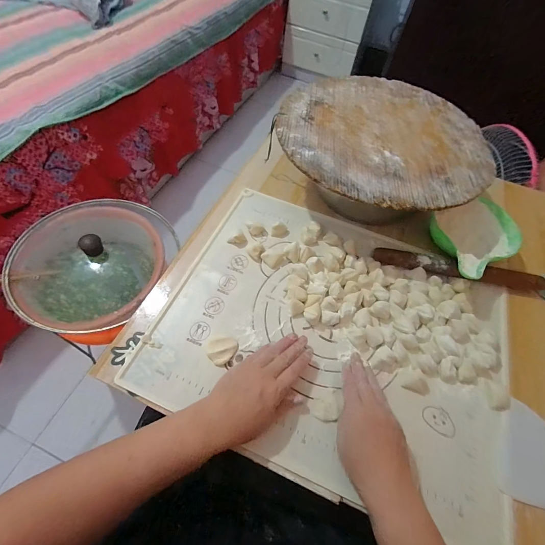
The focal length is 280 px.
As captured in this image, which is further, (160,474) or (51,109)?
(51,109)

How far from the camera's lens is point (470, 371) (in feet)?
1.31

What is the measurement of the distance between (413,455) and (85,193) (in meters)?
1.04

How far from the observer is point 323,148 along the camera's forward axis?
451mm

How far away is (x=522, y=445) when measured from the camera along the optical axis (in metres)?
0.37

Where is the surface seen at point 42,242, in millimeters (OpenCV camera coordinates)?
(-493, -64, 610)

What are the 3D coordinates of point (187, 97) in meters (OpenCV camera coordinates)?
(-0.346, -0.712, 1.160)

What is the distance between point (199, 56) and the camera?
115.3 cm

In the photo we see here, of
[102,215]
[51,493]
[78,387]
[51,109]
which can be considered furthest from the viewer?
[78,387]

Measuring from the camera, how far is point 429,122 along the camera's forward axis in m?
0.51

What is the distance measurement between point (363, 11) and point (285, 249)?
5.594ft

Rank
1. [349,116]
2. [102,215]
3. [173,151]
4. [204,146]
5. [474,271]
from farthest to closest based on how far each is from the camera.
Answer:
[204,146] → [173,151] → [102,215] → [349,116] → [474,271]

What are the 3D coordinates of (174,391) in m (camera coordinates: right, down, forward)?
(-0.128, 0.156, 0.372)

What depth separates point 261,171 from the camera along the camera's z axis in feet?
1.95

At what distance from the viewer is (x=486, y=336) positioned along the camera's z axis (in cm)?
43.4

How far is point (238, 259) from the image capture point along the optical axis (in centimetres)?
48.7

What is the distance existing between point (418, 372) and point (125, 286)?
59.5 cm

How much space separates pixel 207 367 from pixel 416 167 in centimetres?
43.1

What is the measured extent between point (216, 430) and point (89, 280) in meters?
0.48

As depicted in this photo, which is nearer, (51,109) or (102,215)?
(102,215)

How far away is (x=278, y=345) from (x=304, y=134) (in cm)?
33.9

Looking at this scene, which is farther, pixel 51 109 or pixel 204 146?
pixel 204 146

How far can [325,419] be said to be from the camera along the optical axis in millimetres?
362
